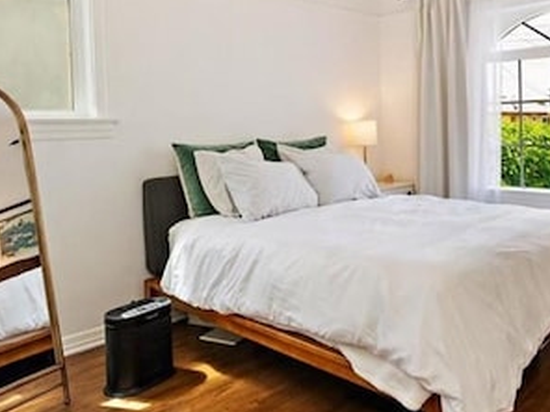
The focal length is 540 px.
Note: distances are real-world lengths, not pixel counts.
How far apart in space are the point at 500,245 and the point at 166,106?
2.38m

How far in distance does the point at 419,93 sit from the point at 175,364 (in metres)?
2.71

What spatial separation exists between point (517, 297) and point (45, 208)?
2.56 metres

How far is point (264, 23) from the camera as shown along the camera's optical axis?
4036 mm

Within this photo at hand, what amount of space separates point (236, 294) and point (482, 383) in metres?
1.26

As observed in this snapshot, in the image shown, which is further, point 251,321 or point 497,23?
point 497,23

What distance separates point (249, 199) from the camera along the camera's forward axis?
3.19 metres

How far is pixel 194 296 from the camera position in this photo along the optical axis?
120 inches

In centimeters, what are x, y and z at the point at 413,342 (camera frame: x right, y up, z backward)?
(48, -46, -184)

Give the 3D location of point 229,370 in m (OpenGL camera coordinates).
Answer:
(-0.20, -0.83, -2.99)

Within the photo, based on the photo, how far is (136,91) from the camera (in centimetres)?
354

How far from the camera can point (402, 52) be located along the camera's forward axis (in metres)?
4.58

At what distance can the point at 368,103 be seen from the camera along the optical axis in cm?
475

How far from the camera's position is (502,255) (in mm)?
2090

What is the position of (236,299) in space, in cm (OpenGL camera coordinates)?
(-15, -43, -270)

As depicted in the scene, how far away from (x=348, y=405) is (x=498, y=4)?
3.01 metres

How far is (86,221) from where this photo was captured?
345 cm

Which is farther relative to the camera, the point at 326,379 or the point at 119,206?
the point at 119,206

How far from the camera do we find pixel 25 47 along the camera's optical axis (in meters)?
3.27

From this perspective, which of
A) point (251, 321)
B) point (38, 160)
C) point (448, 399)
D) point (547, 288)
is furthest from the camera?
point (38, 160)

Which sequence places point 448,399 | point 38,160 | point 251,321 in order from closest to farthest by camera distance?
1. point 448,399
2. point 251,321
3. point 38,160

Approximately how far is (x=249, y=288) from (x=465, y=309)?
1.09 metres

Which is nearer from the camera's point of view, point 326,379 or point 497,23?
point 326,379
